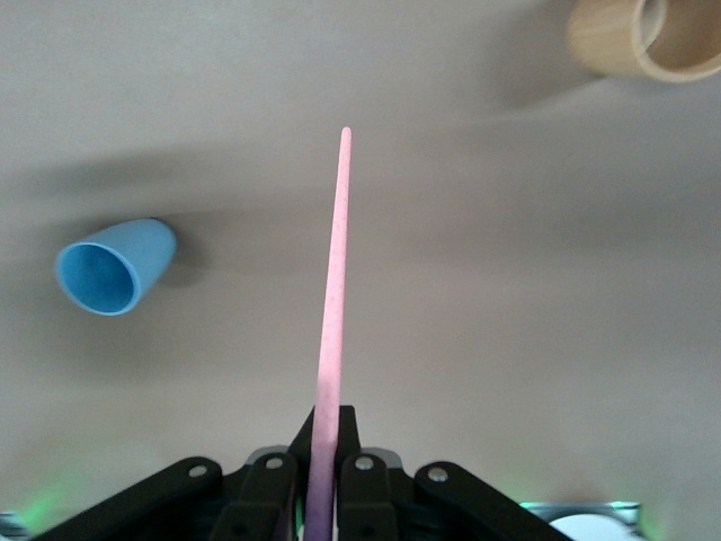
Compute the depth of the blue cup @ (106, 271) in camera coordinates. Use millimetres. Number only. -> 465
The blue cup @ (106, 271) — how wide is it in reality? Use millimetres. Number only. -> 76
